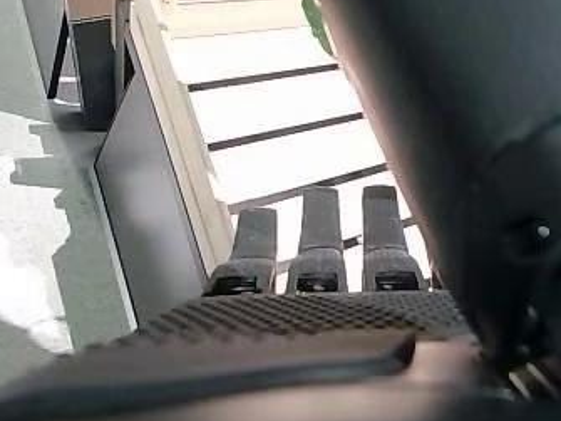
<question>Which is the closer of the two, the surface at (x=19, y=264) or the surface at (x=164, y=146)?</question>
<answer>The surface at (x=164, y=146) sits closer.</answer>
<question>What distance is the surface at (x=29, y=319) from the camera at?</question>
<answer>Looks like 74.9 cm.</answer>
<question>Work out how much farther the surface at (x=129, y=272) lies from the camera than the surface at (x=188, y=233) does.</question>
<answer>28.6 cm, approximately.</answer>
<question>how far away is the surface at (x=345, y=103) from the camera in this shot</question>
<answer>Somewhere near 62.6 cm.</answer>
<question>How long would a straight line from the surface at (x=188, y=233) to the surface at (x=19, y=264) be?</question>
<answer>Estimated: 36.3 cm.</answer>
<question>100 cm — is the surface at (x=148, y=183) closer than that to the camera? Return a boolean.</question>
<answer>true</answer>
